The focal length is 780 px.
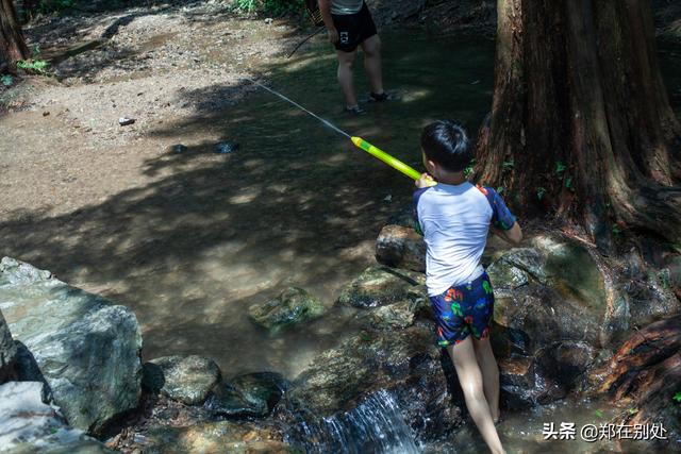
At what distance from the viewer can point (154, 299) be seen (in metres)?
5.23

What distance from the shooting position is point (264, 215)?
6.21 meters

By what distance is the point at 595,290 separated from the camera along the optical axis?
480 centimetres

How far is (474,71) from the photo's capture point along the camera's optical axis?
29.3ft

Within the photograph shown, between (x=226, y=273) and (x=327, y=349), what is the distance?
1.21m

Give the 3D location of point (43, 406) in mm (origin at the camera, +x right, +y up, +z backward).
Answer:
(-1220, -738, -3221)

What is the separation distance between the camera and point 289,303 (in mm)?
4879

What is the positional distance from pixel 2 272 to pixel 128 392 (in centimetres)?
128

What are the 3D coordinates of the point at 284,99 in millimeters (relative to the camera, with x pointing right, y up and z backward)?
(-641, 1464, -9000)

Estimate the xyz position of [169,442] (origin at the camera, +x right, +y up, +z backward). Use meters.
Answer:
(-0.82, -1.03, -3.75)

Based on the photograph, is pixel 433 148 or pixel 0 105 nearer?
pixel 433 148

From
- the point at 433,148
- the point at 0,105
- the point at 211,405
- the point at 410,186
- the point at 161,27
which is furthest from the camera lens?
the point at 161,27

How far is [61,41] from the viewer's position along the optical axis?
13953 millimetres

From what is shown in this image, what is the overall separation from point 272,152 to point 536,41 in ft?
10.5

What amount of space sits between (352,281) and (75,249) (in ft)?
7.62

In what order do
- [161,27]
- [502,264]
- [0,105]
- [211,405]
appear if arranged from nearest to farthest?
1. [211,405]
2. [502,264]
3. [0,105]
4. [161,27]

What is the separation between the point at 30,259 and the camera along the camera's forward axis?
19.5 ft

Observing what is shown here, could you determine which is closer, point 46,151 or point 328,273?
point 328,273

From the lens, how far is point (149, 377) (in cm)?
419

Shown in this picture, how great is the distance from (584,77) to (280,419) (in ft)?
9.06

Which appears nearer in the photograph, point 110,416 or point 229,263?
point 110,416

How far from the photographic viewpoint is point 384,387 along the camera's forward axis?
419 centimetres

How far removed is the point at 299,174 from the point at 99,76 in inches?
227
